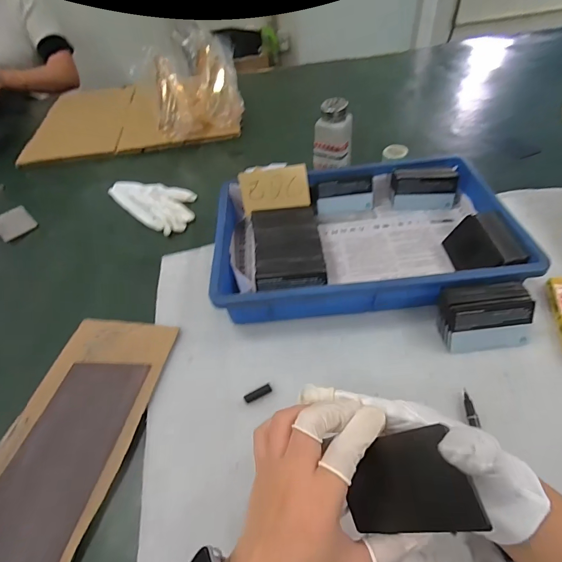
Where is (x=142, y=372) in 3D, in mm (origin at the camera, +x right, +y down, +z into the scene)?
(-155, 103, 399)

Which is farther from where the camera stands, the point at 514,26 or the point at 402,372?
the point at 514,26

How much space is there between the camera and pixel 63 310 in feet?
1.535

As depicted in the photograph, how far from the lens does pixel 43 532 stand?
0.996 feet

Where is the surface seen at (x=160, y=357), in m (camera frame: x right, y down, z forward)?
(-0.140, 0.088, 0.412)

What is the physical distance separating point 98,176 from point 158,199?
7.41 inches

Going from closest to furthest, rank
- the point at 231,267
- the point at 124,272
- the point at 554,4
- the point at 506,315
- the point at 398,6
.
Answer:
1. the point at 506,315
2. the point at 231,267
3. the point at 124,272
4. the point at 398,6
5. the point at 554,4

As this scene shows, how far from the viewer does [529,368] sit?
37.2cm

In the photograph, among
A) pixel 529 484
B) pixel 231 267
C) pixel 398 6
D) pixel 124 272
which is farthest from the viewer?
pixel 398 6

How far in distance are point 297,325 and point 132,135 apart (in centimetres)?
64.7

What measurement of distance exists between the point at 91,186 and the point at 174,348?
0.435 metres

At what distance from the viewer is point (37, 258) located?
543 mm

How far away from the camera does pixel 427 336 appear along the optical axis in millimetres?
402

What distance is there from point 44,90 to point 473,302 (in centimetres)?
136.9

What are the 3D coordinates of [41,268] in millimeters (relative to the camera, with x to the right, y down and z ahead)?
(-354, -19, 526)

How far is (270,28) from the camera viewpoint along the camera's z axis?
5.279 ft

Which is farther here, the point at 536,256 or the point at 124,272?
the point at 124,272

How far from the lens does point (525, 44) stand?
977 mm

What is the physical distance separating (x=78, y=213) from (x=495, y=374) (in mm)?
664

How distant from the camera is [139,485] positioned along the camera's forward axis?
12.93 inches

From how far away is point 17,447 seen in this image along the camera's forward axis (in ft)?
1.171

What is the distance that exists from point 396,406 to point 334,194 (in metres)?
0.372

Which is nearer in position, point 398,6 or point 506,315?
point 506,315
